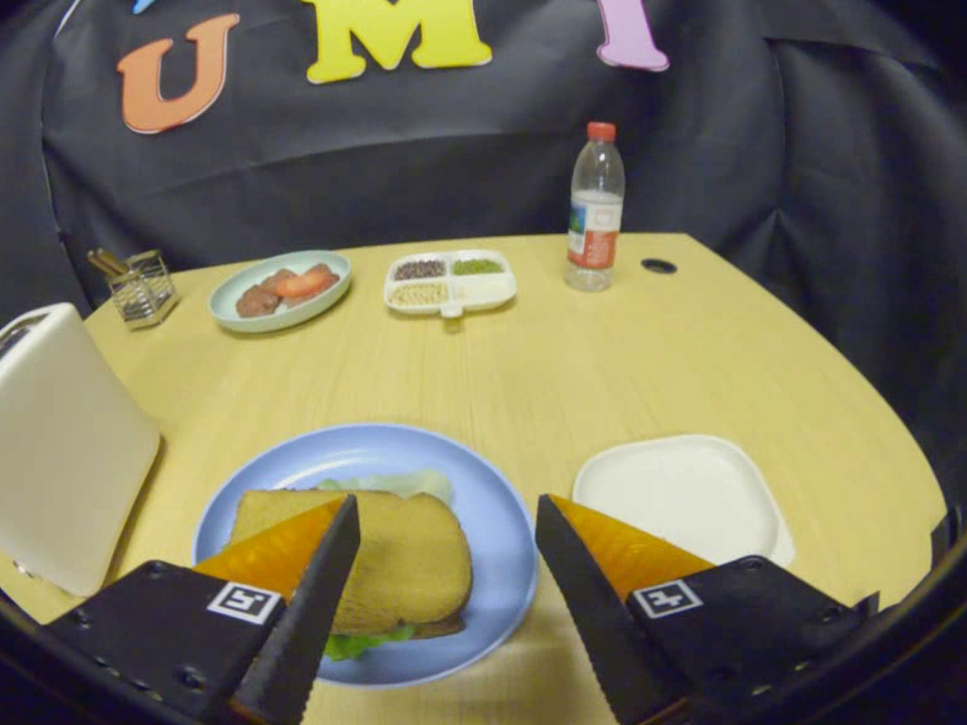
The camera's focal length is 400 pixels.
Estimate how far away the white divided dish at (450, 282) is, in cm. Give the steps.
Actual size ≈ 16.3 cm
Edge pixels: (384, 289), (515, 280)
Apparent size = √((515 - 384)² + (289 - 280)²) = 131 px
Distance from the camera = focal length · actual size / apparent size = 400 · 16.3 / 131 = 49.8 cm
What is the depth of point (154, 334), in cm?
45.2
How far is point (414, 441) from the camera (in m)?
0.253
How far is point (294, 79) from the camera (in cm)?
56.3
